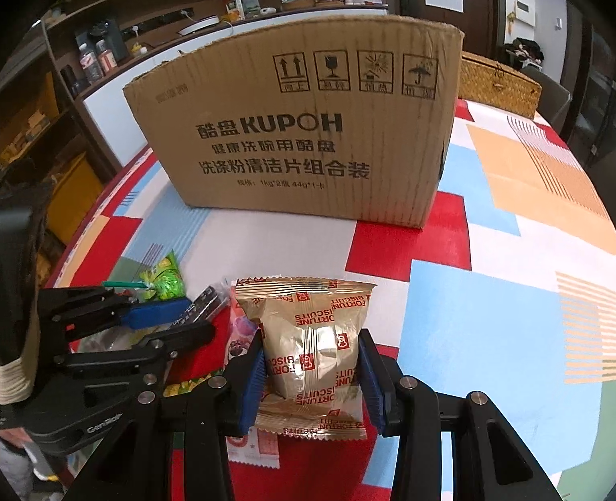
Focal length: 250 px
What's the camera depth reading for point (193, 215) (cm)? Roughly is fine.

From the viewpoint of this photo, point (193, 215) is 24 cm away.

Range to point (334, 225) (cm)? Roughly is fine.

Along the camera's viewing axis, point (334, 225) is 20 cm out.

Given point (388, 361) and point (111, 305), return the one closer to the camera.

Of point (388, 361) and point (111, 305), the lower depth value goes to point (388, 361).

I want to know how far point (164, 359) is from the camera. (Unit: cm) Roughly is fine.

Looking through the camera, point (164, 359) is about 11 cm away.

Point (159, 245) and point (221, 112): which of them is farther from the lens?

As for point (159, 245) and point (221, 112), the farther away is point (159, 245).

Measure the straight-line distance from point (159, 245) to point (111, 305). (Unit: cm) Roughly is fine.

The real-world distance between point (159, 245) and point (111, 305) is approximately 11 cm.

